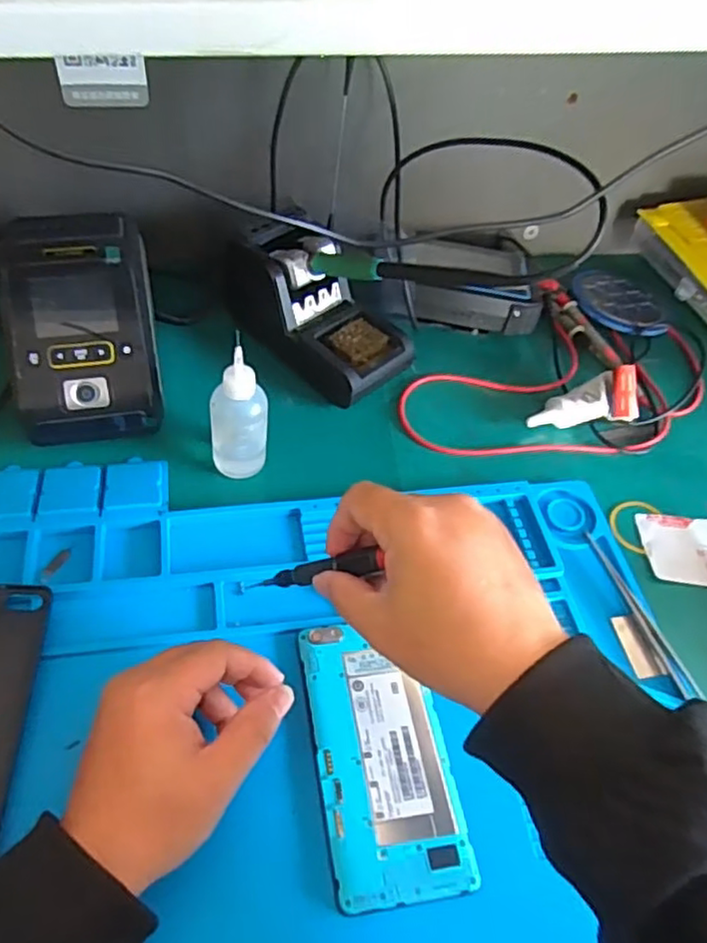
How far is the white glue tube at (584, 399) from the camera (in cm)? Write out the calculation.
Opposite edges: (526, 421), (639, 409)
True size parallel to the image plane ≈ 8.8 cm
Apparent size = √((639 - 526)² + (421 - 409)²) = 114 px
Focal length ≈ 660 px
Distance = focal length × true size / apparent size = 660 × 8.8 / 114 = 50.9 cm
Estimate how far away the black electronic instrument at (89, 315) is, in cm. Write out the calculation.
Opposite edges: (78, 214), (78, 442)
True size parallel to the image plane ≈ 15.7 cm
Apparent size = 442 - 214 = 228 px
Distance = focal length × true size / apparent size = 660 × 15.7 / 228 = 45.4 cm
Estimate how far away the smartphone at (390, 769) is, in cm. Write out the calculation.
Opposite edges: (342, 625), (394, 909)
True size parallel to the image plane ≈ 15.5 cm
Apparent size = √((394 - 342)² + (909 - 625)²) = 289 px
Distance = focal length × true size / apparent size = 660 × 15.5 / 289 = 35.4 cm
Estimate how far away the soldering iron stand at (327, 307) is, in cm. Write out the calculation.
Opposite edges: (235, 240), (379, 385)
True size parallel to the image plane ≈ 15.8 cm
Apparent size = √((379 - 235)² + (385 - 240)²) = 204 px
Distance = focal length × true size / apparent size = 660 × 15.8 / 204 = 51.1 cm
